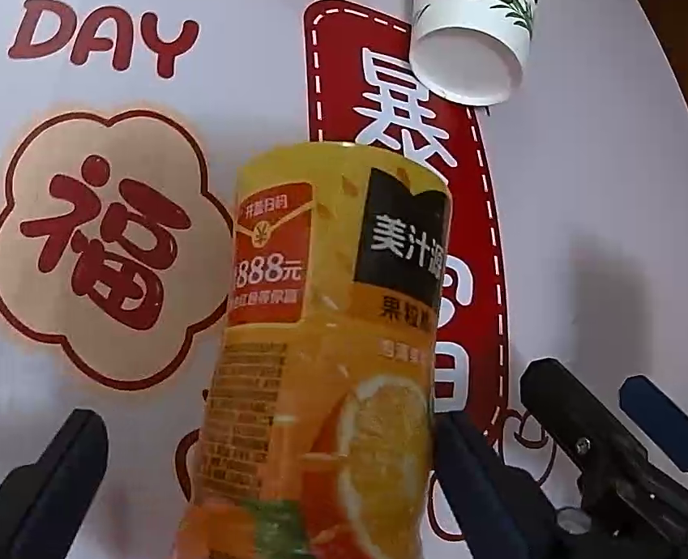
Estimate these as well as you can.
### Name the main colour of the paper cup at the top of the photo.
white

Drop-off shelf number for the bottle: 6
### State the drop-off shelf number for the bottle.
shelf 6

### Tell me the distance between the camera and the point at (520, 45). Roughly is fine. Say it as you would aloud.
Nineteen centimetres

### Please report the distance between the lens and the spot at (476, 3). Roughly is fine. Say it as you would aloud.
Eighteen centimetres

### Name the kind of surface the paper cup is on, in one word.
table

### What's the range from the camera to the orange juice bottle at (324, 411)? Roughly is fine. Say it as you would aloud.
Ten centimetres

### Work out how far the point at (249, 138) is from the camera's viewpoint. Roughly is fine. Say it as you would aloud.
Seventeen centimetres

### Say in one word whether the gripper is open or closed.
open

